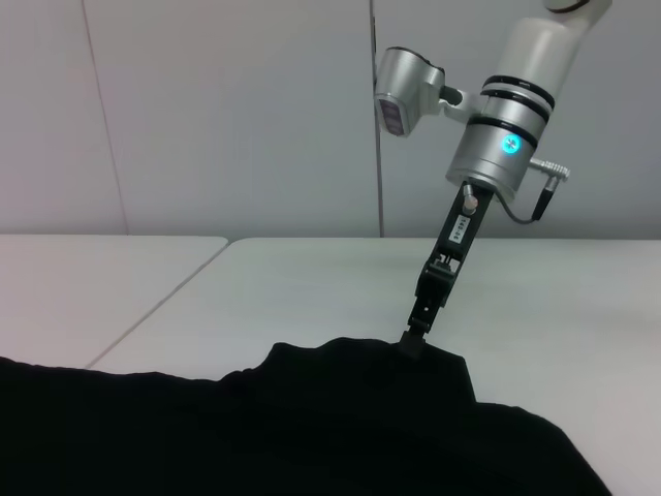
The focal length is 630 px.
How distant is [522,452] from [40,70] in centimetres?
77.8

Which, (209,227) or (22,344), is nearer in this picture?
(22,344)

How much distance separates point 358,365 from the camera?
0.512 meters

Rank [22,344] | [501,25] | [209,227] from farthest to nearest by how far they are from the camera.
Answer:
[209,227]
[501,25]
[22,344]

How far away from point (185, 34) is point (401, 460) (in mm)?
618

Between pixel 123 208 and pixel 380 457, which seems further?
pixel 123 208

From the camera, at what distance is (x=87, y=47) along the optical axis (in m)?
0.835

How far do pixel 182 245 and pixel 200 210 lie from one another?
64 mm

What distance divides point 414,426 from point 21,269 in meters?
0.591

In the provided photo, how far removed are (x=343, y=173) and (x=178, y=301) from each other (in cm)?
28.6

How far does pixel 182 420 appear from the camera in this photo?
1.514 ft

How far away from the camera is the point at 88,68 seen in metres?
0.846

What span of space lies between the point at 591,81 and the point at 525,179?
134 mm

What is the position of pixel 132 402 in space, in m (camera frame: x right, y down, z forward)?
(-0.147, 0.117, 0.491)

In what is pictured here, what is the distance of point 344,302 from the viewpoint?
64.7cm

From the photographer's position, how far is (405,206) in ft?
2.731

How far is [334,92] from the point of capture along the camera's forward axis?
0.797m

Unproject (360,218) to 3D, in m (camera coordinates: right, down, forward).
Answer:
(0.051, -0.045, 0.851)

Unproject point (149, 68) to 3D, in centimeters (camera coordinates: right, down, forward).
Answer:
(-22.8, -24.0, 83.1)

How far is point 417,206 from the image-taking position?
82.9cm

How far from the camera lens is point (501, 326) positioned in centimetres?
57.4

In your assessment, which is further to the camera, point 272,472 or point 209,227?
point 209,227

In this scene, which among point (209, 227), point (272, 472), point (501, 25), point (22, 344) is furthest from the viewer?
point (209, 227)
